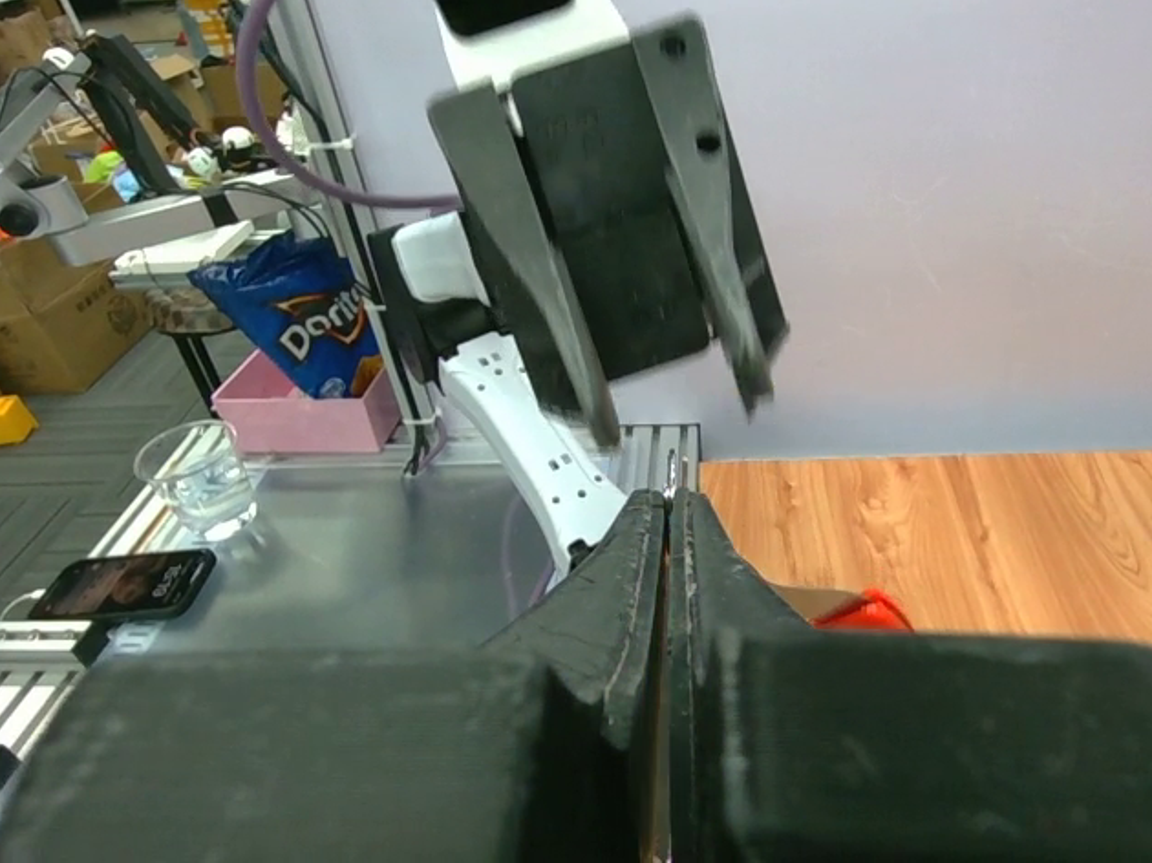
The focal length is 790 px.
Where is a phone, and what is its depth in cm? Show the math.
Pixel: (128, 587)
Edges: (43, 596), (203, 582)
Size in the image = √((203 - 43)² + (596 - 582)²) = 161 px
Actual size ≈ 15.3 cm
Depth = focal length · actual size / size in the image = 790 · 15.3 / 161 = 75.1 cm
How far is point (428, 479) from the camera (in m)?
0.818
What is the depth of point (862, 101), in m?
0.642
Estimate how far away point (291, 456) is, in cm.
86.4
